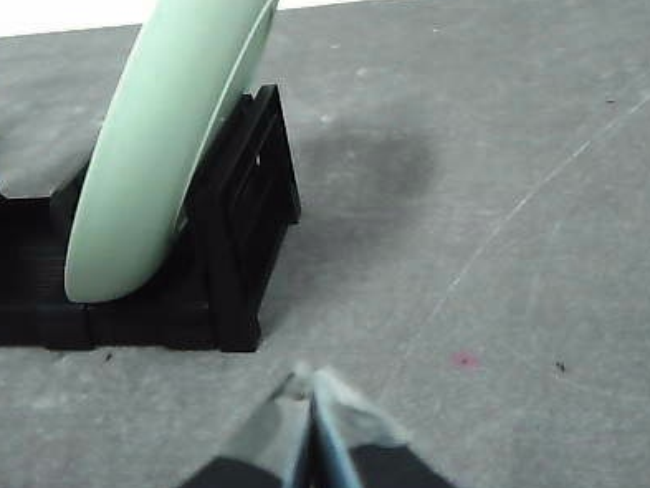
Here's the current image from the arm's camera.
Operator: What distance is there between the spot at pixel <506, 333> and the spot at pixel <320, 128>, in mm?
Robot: Around 243 mm
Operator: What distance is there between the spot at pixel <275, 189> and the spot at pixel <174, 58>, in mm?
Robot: Around 148 mm
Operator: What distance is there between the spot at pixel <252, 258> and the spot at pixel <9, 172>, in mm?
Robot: Around 264 mm
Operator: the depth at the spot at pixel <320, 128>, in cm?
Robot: Around 51.1 cm
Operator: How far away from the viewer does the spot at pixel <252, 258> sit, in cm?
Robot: Around 34.4 cm
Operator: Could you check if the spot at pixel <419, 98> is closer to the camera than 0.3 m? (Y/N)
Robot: N
